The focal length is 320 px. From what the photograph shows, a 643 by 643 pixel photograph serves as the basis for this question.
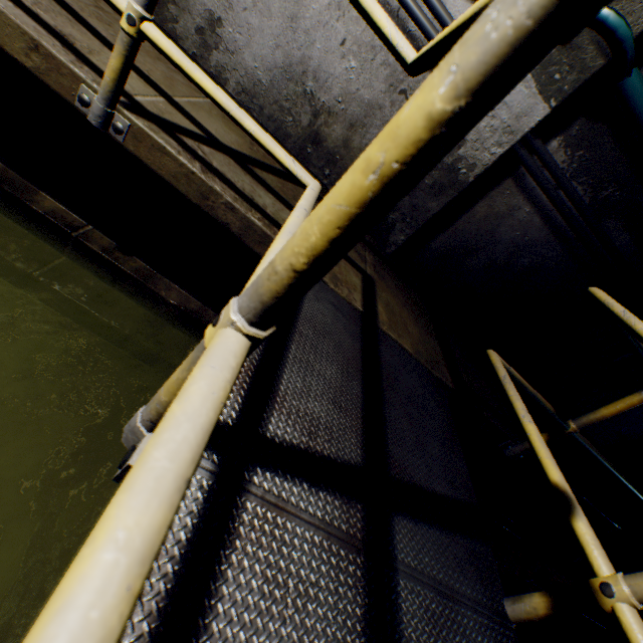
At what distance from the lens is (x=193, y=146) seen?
4.28 feet

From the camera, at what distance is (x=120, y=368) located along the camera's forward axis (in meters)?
1.58

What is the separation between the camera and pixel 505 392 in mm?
1314

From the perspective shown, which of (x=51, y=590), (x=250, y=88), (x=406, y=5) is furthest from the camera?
(x=250, y=88)

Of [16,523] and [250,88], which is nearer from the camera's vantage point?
[16,523]

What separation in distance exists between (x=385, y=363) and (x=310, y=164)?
177cm

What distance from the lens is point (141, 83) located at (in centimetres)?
133

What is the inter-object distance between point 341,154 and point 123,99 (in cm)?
154

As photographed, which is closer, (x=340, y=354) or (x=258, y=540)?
(x=258, y=540)

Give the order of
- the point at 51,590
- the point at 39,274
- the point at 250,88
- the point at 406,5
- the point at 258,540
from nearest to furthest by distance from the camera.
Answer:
the point at 258,540 → the point at 51,590 → the point at 39,274 → the point at 406,5 → the point at 250,88

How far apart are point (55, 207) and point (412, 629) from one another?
6.77ft

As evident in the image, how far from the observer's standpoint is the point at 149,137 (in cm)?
114

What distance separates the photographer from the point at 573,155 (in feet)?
7.22

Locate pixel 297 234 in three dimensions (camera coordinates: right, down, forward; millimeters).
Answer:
(-26, -95, 351)

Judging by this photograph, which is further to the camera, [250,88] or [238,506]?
[250,88]

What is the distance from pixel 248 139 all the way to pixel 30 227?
1182 millimetres

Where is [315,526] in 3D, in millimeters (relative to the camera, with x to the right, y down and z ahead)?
(-11, 416, 651)

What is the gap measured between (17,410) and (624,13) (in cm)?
333

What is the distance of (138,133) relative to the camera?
44.9 inches

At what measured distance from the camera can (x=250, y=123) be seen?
1.06 meters

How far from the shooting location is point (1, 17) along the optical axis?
100cm

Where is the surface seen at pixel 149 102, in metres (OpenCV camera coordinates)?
(-0.68, -0.86, 1.27)

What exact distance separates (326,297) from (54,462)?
1.20 m
